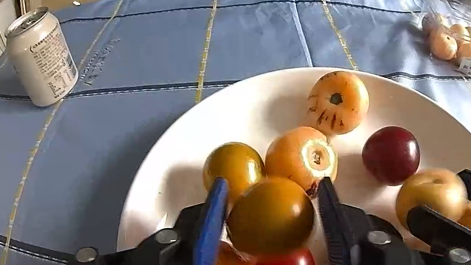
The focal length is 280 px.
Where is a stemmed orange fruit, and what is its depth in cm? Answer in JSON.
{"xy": [302, 156], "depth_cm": 15.4}
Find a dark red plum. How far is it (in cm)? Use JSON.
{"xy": [391, 154], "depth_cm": 16.6}
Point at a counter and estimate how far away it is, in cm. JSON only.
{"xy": [254, 32], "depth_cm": 32.3}
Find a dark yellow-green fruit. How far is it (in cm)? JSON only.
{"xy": [270, 215], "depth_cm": 10.9}
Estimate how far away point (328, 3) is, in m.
0.383
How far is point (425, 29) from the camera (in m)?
0.342
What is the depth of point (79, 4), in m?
0.373
